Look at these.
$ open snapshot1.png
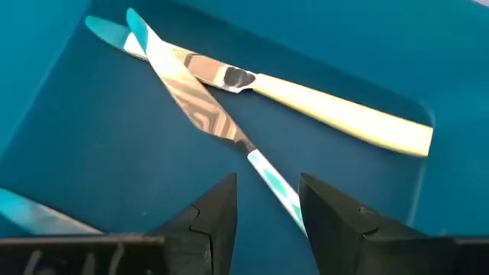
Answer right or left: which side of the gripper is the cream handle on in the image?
Right.
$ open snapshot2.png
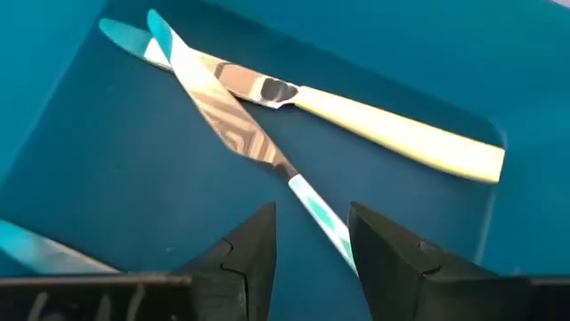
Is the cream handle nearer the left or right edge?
Right.
